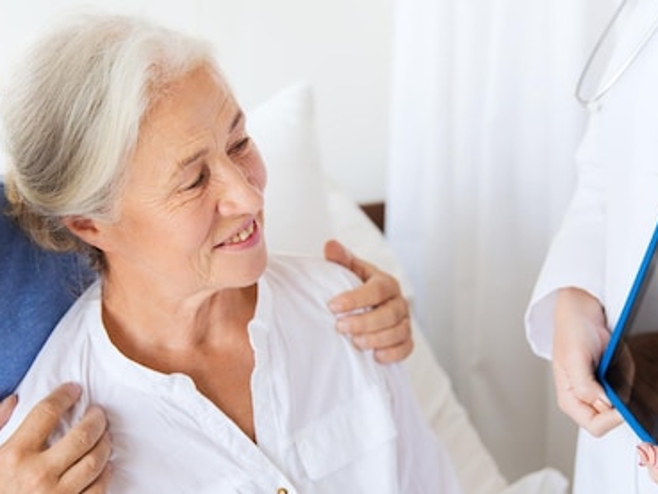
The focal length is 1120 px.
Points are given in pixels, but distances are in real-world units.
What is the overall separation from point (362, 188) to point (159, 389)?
96 cm

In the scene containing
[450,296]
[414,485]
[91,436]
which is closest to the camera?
[91,436]

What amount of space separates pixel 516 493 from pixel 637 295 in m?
0.56

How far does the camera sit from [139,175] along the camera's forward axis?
47.0 inches

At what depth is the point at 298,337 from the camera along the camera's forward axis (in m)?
1.34

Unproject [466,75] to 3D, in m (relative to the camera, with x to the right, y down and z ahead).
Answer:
(0.23, -0.29, 1.89)

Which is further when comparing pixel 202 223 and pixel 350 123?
pixel 350 123

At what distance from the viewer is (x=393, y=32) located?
2.03 m

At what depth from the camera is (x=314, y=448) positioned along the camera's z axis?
4.25ft

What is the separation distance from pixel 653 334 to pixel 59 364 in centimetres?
65

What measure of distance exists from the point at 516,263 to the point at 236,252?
0.88 m

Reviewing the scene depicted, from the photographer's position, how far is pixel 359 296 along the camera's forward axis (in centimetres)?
136

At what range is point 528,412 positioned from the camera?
2.10 meters

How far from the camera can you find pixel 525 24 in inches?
73.5

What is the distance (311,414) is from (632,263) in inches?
16.1

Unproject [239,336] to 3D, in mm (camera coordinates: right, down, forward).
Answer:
(-106, 107, 1339)

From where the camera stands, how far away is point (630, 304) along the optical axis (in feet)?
3.93

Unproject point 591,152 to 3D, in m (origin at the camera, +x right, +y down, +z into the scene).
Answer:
(0.33, -0.12, 1.40)

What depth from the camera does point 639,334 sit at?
1.19 metres

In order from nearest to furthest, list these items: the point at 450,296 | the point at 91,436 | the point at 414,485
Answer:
the point at 91,436 → the point at 414,485 → the point at 450,296

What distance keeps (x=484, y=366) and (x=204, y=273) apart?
92 centimetres

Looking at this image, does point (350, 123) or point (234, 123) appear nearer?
point (234, 123)

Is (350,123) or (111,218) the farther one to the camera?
(350,123)
